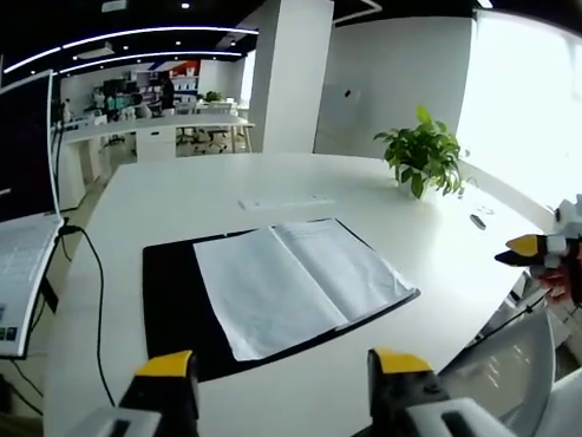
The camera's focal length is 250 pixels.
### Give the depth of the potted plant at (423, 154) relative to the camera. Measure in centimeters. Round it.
Approx. 86 centimetres

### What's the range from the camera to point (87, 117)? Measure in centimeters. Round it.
Approx. 366 centimetres

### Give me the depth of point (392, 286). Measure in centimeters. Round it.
Approx. 43 centimetres

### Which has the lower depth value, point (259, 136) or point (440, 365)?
Point (440, 365)

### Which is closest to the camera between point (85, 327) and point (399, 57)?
Point (85, 327)

